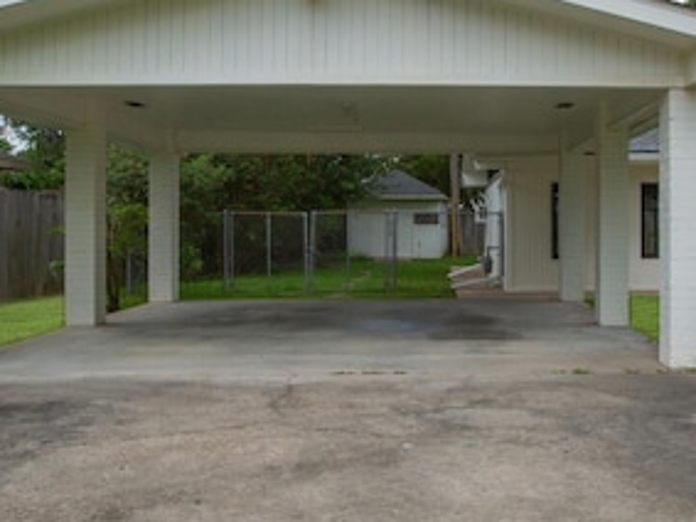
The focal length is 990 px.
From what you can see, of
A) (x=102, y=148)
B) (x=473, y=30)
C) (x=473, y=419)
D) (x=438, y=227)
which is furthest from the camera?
(x=438, y=227)

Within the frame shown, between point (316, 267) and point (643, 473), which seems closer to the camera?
point (643, 473)

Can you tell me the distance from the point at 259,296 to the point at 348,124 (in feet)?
16.0

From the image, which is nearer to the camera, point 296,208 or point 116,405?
point 116,405

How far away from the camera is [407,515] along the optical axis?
184 inches

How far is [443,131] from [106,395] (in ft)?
27.1

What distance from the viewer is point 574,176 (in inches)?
599

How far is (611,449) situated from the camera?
19.2 ft

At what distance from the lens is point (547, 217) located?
18.2m

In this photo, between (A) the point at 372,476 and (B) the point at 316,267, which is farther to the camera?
(B) the point at 316,267

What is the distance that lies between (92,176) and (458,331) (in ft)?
15.2

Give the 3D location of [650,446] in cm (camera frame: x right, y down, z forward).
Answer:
(174, 106, 591)

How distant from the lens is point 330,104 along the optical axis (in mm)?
11271

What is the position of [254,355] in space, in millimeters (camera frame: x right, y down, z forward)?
(-880, 876, 9360)

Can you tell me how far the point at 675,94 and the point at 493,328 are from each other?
13.6 feet

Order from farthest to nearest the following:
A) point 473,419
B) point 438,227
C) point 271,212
point 438,227 → point 271,212 → point 473,419

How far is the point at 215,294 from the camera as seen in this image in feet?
59.8

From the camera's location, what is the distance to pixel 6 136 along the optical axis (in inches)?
957

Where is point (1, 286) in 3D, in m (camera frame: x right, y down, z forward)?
(-5.66, 0.41, 16.04)

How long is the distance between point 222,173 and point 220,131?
16.0 ft

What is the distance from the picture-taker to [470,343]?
10.2 m

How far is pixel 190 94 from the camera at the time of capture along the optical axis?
1000cm

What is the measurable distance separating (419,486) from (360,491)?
309mm
